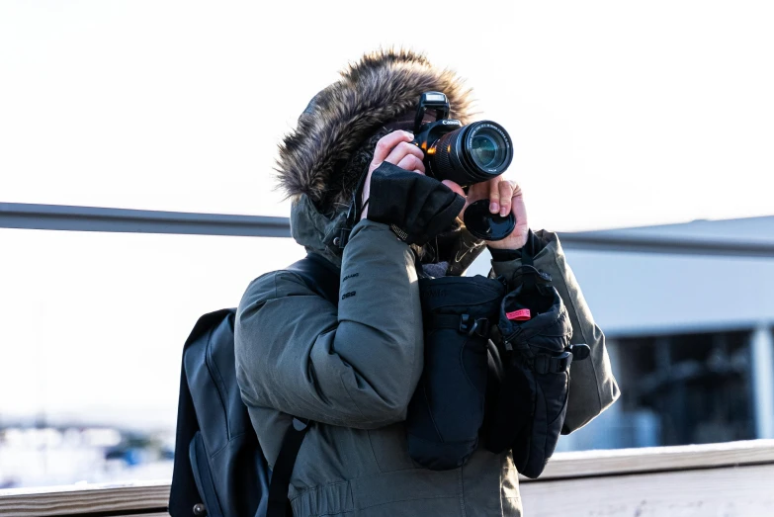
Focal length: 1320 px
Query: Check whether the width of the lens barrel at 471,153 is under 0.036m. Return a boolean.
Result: False
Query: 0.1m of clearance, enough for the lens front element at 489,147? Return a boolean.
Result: True
